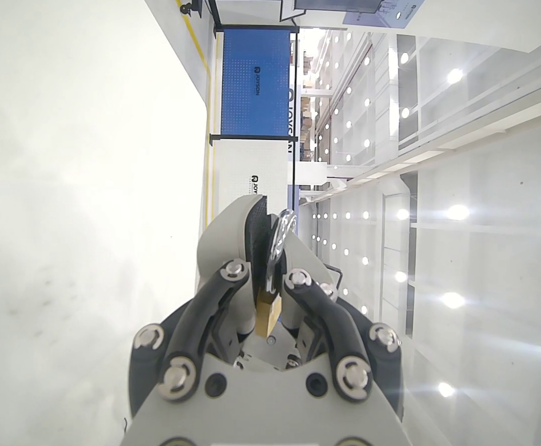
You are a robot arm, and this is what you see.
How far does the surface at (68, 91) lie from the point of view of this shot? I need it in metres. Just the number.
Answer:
0.203
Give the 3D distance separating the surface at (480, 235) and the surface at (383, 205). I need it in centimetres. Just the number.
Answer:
284.0
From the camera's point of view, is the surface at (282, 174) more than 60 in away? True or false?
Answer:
True
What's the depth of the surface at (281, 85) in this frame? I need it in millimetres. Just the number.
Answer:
3104
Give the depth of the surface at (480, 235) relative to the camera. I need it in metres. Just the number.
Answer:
4.935
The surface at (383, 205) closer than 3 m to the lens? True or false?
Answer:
False
